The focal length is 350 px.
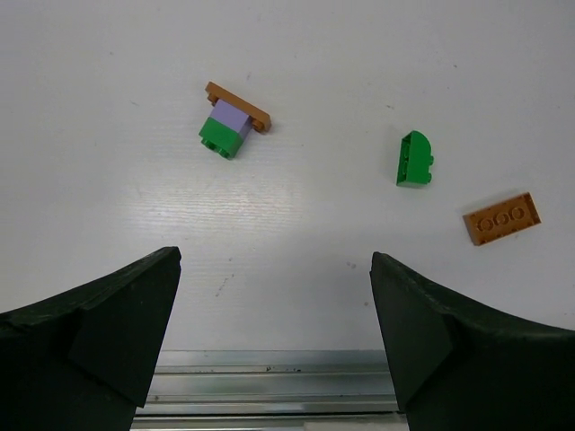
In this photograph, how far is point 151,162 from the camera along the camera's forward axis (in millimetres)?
347

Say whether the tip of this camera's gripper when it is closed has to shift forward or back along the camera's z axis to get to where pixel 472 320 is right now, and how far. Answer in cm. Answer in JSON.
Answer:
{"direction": "back", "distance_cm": 7.4}

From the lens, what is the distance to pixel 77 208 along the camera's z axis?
1.137 ft

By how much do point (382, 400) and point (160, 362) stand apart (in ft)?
0.730

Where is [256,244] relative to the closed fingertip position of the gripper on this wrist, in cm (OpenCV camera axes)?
(-2.4, 0.9, 19.5)

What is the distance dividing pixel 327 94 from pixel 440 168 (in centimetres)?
13.3

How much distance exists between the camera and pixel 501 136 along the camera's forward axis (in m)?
0.345

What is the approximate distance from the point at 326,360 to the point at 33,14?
0.453 m

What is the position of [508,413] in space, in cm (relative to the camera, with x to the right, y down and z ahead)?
(3.9, 3.4, 6.1)

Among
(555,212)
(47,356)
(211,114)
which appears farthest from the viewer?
(555,212)

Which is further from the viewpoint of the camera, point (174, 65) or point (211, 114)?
point (174, 65)

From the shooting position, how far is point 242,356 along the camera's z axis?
0.344 m

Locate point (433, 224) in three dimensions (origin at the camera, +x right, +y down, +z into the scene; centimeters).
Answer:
(14.2, 0.5, 34.3)

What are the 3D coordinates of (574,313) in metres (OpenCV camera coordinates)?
(0.280, 0.093, 0.340)

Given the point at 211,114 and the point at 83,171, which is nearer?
the point at 211,114

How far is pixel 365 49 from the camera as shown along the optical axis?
0.349 meters

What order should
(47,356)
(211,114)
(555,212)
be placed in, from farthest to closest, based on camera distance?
1. (555,212)
2. (211,114)
3. (47,356)

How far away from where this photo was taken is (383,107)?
0.347 m

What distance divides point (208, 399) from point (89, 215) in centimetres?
21.8

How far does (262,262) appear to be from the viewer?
0.344 metres

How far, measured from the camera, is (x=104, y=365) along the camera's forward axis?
9.1 cm

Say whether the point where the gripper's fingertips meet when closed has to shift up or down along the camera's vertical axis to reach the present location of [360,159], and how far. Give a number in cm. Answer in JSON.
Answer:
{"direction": "up", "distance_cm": 7.5}

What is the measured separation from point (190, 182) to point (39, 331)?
289 millimetres

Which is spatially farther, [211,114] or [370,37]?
[370,37]

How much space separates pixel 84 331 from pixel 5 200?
357 mm

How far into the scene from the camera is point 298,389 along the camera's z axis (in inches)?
13.62

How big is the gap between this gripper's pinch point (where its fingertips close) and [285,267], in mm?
197
